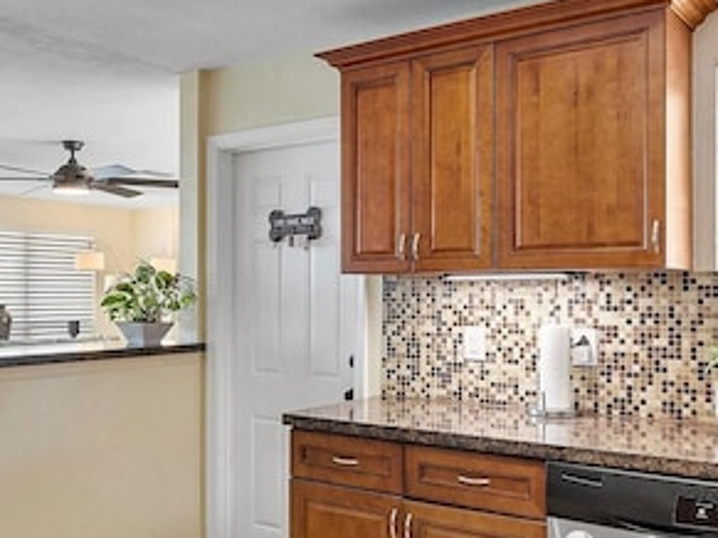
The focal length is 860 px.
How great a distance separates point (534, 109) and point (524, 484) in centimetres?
123

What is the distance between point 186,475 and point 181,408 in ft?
1.09

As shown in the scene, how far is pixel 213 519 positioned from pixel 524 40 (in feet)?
8.74

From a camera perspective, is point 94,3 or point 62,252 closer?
point 94,3

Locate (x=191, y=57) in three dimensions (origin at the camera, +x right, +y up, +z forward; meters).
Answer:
(-0.80, 0.99, 4.03)

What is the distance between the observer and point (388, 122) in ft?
10.6

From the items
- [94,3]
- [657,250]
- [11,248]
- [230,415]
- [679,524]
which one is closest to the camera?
[679,524]

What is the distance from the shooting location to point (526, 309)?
3.32 metres

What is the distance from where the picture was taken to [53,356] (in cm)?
342

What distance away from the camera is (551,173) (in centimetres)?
290

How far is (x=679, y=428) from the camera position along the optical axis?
113 inches

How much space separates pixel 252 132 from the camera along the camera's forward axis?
4.08 metres

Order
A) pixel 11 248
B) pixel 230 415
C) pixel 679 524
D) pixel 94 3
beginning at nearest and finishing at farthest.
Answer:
pixel 679 524 < pixel 94 3 < pixel 230 415 < pixel 11 248

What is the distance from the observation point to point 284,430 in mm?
4054

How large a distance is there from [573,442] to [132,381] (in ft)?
6.92

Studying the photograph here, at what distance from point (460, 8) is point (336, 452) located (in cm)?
180

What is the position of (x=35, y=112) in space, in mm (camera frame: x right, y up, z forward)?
(-1959, 945, 5049)

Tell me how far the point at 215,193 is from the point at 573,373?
195cm

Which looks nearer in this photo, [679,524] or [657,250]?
[679,524]

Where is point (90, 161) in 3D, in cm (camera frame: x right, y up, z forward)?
(-220, 87, 683)

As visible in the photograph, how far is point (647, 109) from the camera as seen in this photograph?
277cm

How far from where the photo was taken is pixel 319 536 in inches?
116
